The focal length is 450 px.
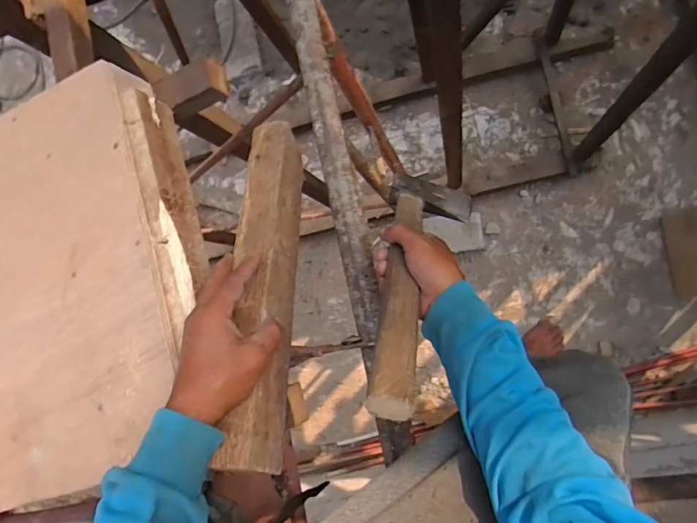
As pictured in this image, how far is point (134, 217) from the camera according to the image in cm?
45.5

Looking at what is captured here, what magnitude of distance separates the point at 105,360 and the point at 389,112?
2442 millimetres

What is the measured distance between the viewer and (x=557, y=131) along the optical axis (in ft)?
7.693

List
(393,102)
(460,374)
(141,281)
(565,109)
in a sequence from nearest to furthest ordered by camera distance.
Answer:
(460,374), (141,281), (565,109), (393,102)

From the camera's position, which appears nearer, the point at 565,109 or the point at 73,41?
the point at 73,41

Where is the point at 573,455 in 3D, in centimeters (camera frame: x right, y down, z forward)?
(18.4, 15.7, 34.8)

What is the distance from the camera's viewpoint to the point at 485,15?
213.7 cm

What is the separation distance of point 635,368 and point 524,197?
3.781 ft

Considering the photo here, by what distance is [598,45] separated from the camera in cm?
236.5

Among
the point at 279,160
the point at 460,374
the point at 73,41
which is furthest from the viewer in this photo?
the point at 73,41

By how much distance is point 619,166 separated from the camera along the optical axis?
233.6 centimetres

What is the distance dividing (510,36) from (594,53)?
0.478m

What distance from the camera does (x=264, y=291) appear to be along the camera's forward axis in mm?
452

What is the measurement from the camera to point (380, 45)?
2640 millimetres

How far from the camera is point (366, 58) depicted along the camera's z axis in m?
2.713

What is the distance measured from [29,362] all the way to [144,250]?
0.561 ft

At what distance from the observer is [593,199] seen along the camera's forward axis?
7.734 feet

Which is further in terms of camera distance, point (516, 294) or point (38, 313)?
point (516, 294)

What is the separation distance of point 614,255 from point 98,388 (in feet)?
8.231

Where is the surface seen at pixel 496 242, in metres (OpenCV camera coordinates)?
(0.814, -0.103, 2.387)

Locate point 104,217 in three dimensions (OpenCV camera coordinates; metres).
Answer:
(-0.240, -0.044, 0.468)

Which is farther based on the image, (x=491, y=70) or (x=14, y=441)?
(x=491, y=70)

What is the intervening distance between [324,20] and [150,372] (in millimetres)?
597
